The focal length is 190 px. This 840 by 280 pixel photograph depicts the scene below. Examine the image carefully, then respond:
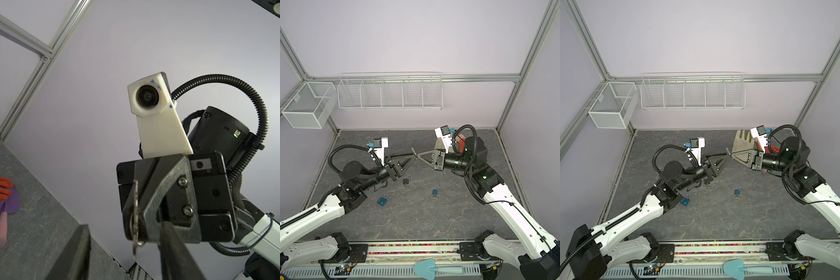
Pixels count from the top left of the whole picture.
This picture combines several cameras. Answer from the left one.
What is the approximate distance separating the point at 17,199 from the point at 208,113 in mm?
576

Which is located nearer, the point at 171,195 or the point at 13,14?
the point at 171,195

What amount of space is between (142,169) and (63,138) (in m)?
0.651

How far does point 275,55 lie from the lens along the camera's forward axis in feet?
2.088

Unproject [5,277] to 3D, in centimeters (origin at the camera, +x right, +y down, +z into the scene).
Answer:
(-28.9, 27.5, 39.5)

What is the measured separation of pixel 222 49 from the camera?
0.653m

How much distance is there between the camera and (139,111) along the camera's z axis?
18.1 cm

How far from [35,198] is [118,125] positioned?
1.205 ft

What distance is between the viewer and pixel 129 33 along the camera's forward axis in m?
0.686

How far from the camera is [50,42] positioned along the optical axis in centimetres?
69.2

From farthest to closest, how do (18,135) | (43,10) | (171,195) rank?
(18,135) → (43,10) → (171,195)

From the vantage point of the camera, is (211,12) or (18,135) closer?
(211,12)

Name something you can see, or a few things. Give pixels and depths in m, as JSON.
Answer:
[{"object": "key", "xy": [136, 203], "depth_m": 0.119}]

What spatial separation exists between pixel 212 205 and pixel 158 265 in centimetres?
68.5

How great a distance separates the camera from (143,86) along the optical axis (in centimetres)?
17.6

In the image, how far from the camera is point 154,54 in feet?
2.230

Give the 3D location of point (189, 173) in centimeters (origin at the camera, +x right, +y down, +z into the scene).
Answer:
(3.8, 2.4, 15.6)

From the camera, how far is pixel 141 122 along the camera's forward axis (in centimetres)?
18.4
